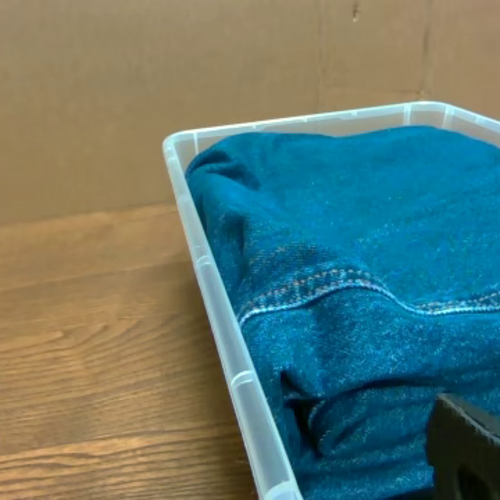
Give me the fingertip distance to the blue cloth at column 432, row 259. 17.6 centimetres
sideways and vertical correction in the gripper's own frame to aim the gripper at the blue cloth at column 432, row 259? right: 11.4 centimetres; down: 3.1 centimetres
